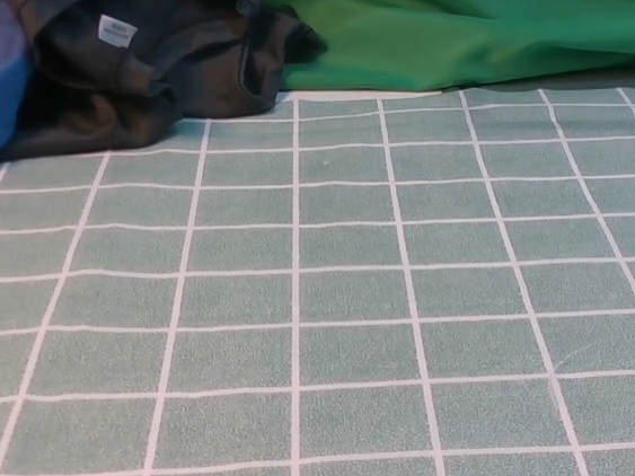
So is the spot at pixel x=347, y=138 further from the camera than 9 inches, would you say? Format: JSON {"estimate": true}
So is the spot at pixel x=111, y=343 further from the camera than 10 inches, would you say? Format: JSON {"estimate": true}
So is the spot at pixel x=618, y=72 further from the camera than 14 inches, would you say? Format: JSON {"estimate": true}
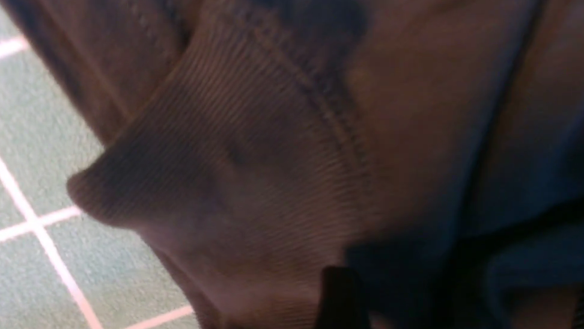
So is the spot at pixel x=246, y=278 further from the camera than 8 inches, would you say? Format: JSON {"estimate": false}
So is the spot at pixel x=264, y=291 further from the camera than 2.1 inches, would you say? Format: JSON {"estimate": true}
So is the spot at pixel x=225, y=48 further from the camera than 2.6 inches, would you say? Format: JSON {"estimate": true}
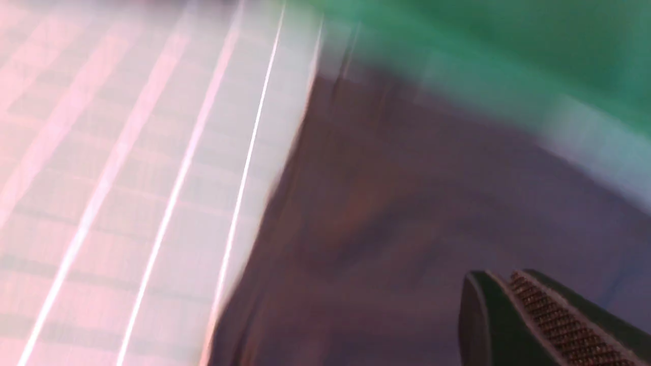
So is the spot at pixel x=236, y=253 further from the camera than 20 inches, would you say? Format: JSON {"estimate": false}
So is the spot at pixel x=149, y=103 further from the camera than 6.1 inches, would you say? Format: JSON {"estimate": true}
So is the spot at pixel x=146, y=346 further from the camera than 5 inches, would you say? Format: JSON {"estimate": true}
